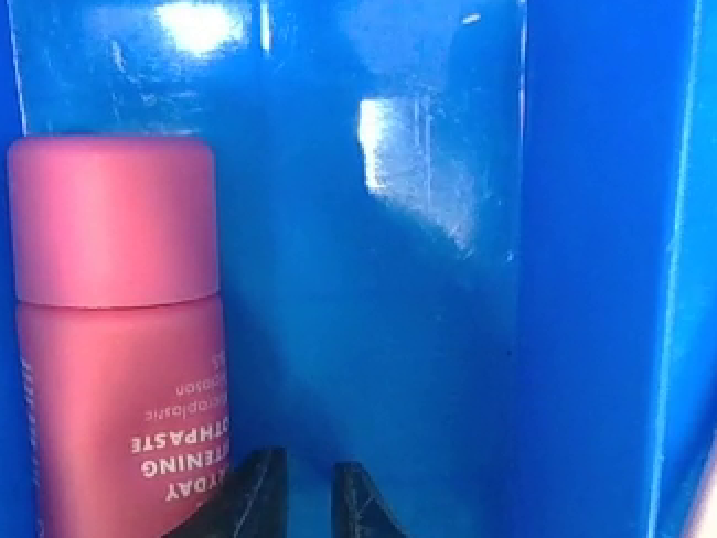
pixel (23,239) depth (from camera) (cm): 11.9
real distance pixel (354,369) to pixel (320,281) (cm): 1.7
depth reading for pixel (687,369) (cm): 15.1
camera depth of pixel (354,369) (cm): 15.0
